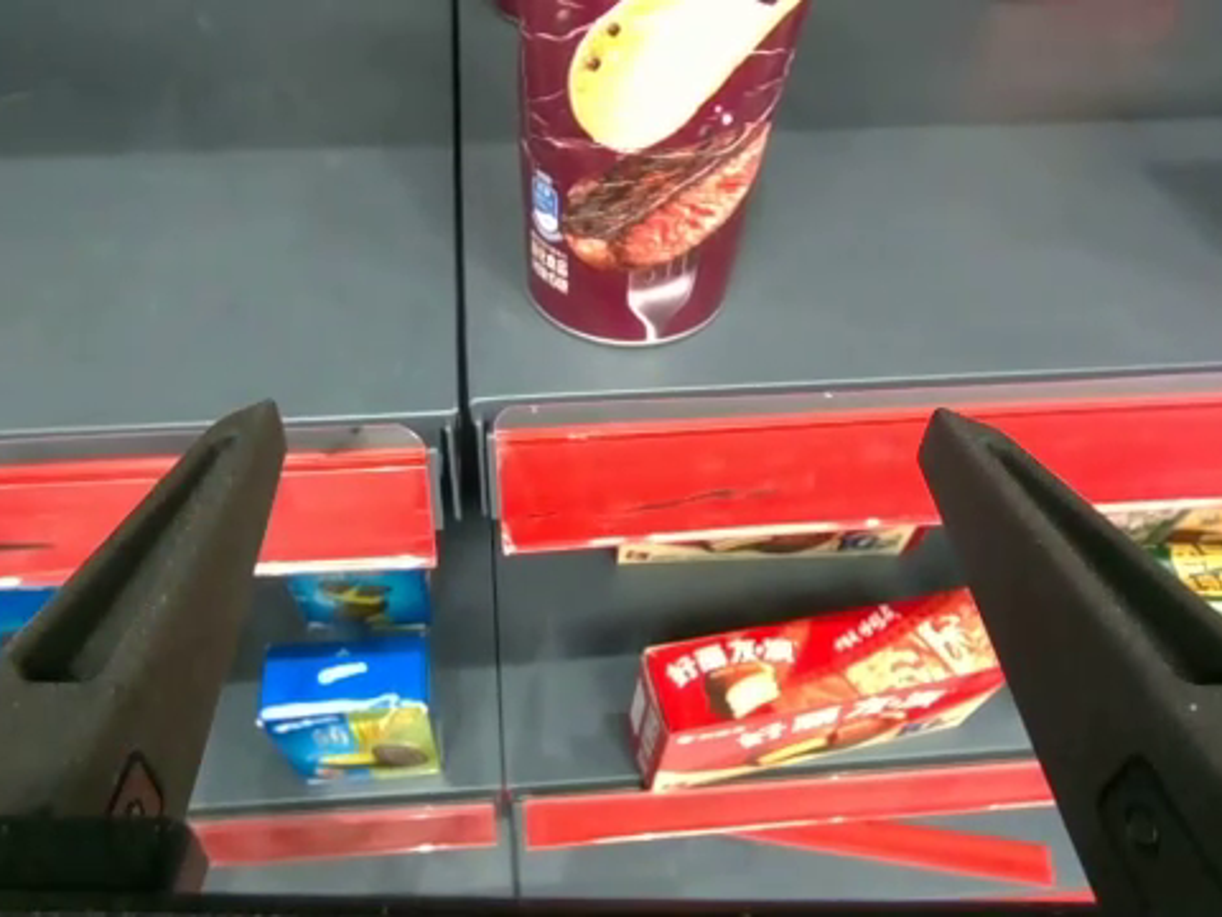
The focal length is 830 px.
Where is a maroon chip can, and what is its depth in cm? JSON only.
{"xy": [650, 85], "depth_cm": 18.4}
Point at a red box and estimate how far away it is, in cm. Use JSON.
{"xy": [759, 699], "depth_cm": 46.5}
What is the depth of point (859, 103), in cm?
31.8
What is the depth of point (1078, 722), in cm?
8.7
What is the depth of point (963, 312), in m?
0.254
